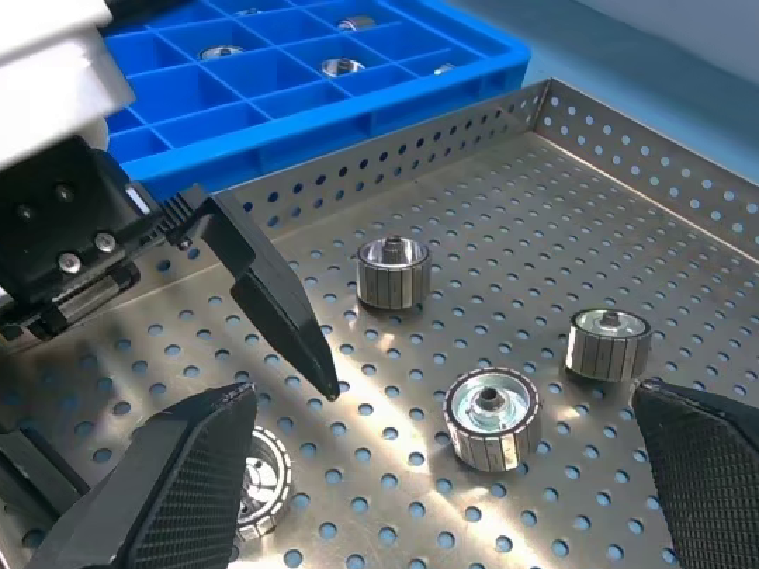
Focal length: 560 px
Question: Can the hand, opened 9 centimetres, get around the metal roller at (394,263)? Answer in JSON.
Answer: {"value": true}

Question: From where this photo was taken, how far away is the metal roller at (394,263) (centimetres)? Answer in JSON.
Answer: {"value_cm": 28.2}

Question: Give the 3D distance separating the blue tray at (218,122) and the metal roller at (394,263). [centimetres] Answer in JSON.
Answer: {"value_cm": 15.1}

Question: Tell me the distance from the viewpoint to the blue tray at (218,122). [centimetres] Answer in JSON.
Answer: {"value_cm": 33.7}

